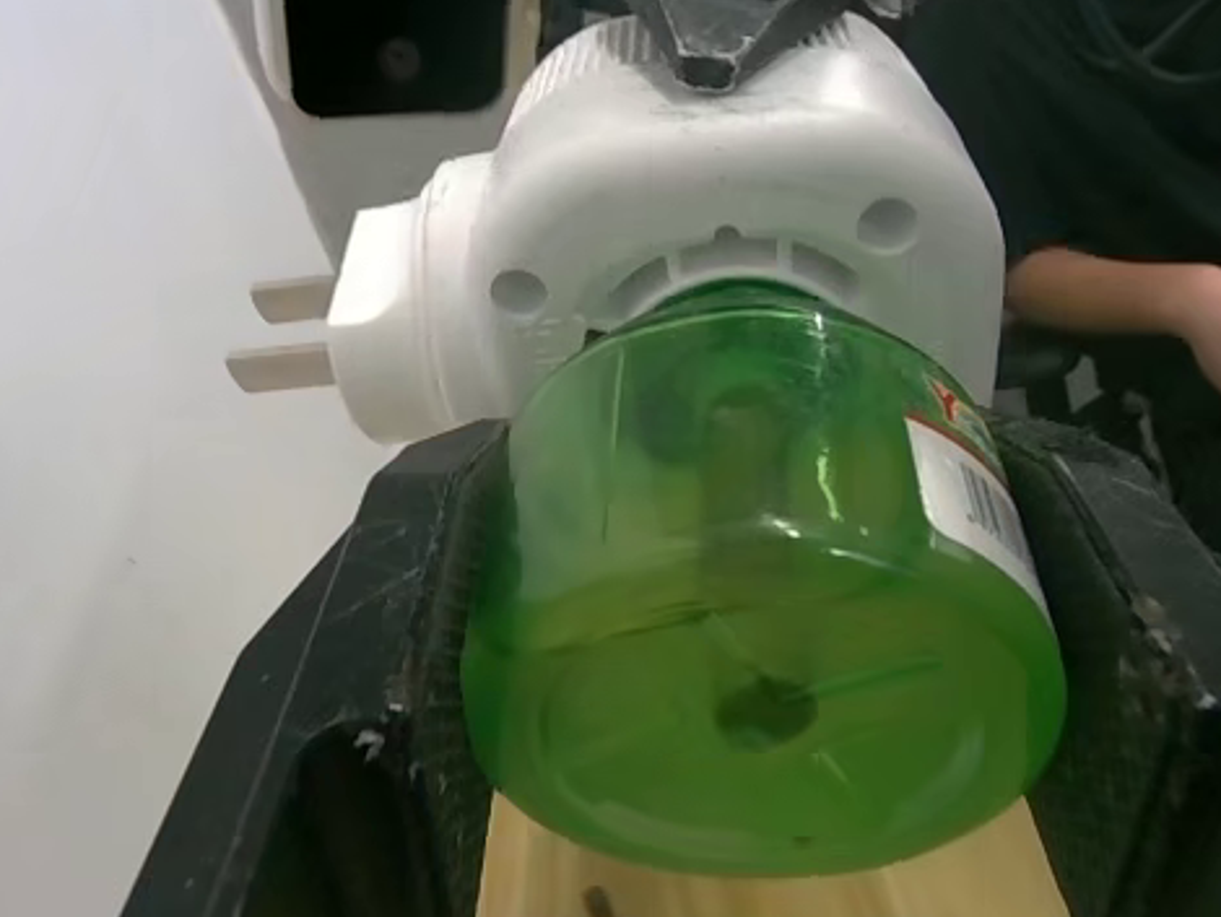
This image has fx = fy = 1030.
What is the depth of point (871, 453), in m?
0.074
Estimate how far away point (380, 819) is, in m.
0.062
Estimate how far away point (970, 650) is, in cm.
7.0
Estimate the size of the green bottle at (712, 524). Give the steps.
True size ≈ 4.9 cm
Endpoints: (648, 318), (820, 873)
Size in pixels = √((820 - 648)² + (873 - 318)²) = 581 px
